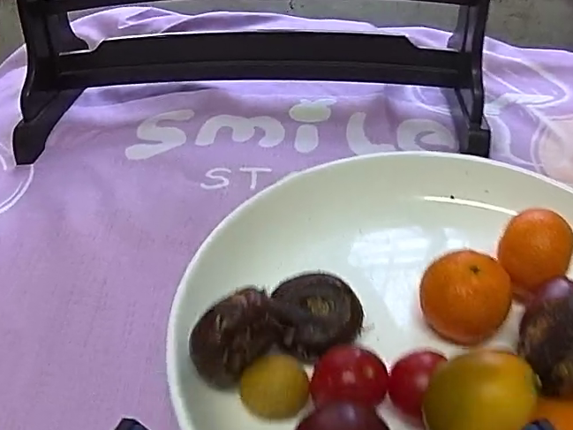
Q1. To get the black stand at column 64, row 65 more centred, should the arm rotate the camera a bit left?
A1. Yes

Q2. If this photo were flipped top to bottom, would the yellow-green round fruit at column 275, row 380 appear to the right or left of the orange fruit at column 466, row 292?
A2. Left

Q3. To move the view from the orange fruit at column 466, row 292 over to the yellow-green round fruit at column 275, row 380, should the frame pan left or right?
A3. Left

